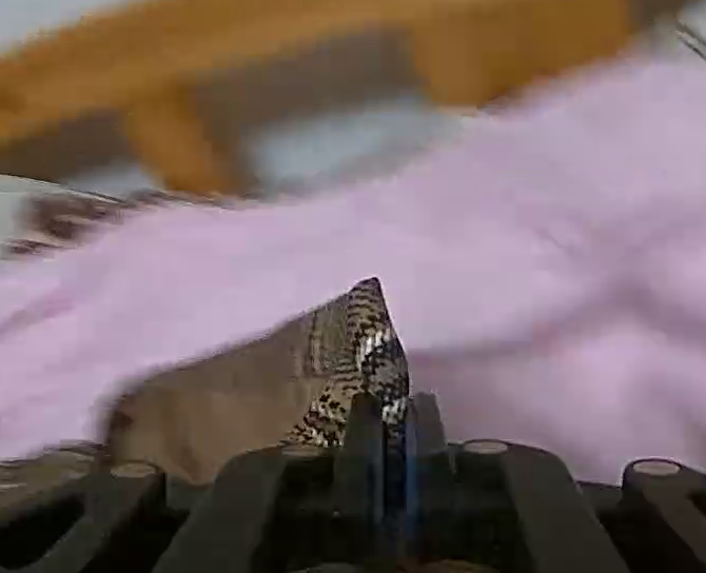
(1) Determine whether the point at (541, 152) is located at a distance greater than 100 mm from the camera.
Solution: yes
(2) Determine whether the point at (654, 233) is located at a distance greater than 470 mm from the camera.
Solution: no
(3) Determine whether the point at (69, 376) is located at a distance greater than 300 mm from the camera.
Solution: yes
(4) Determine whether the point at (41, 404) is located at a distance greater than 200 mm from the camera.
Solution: yes
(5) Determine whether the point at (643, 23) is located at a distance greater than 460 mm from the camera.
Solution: no
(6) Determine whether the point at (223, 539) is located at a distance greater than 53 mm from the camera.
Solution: yes
